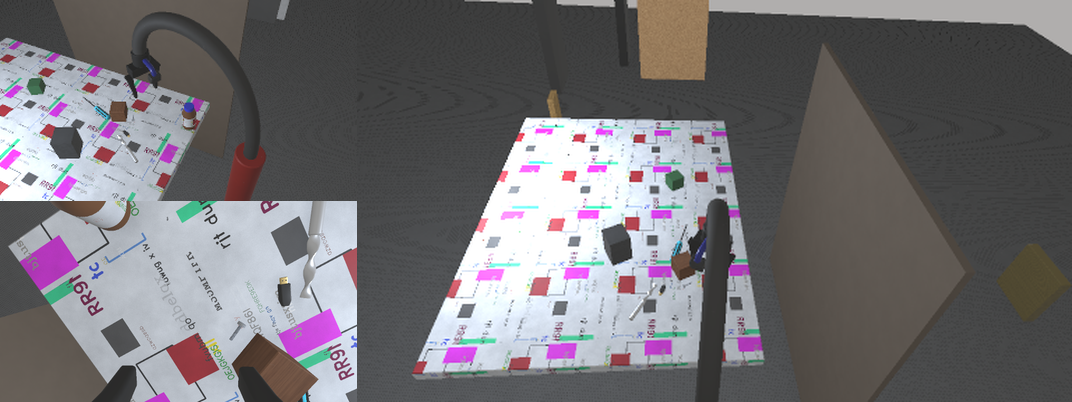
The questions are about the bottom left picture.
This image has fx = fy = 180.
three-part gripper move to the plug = 10 cm right, 4 cm up and 9 cm forward
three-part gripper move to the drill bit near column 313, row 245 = 13 cm right, 9 cm up and 10 cm forward
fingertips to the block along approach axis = 5 cm
